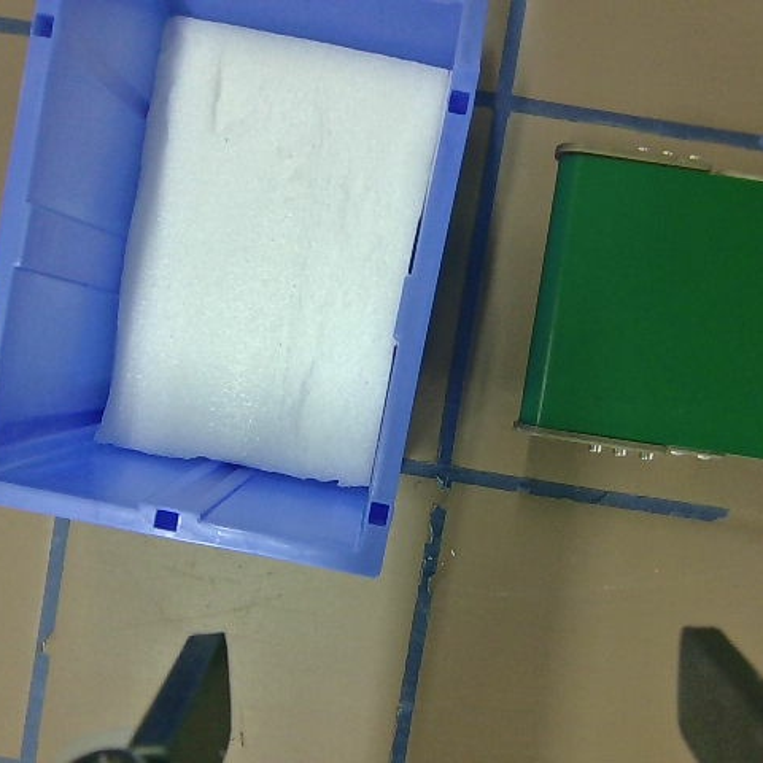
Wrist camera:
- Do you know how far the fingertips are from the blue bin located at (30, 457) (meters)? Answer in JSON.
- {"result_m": 0.291}
